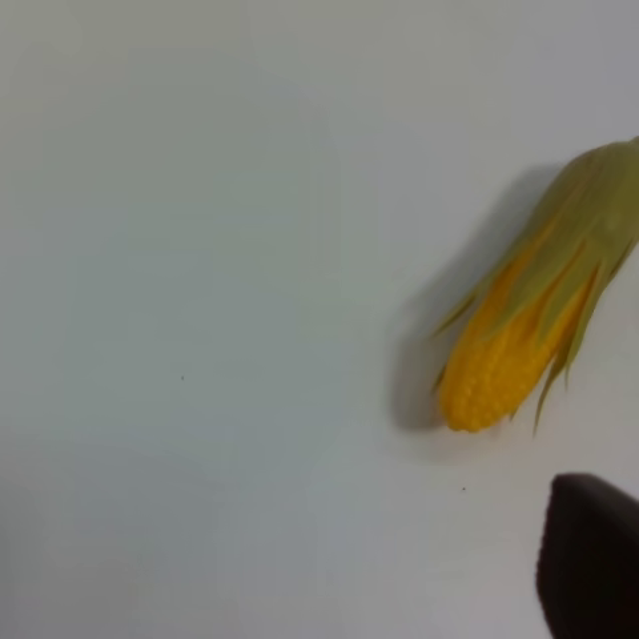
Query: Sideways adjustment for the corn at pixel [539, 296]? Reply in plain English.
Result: The side offset from the fingertips to the corn at pixel [539, 296] works out to 0.138 meters to the right.
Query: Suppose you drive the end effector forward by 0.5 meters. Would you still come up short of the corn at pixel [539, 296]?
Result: nope
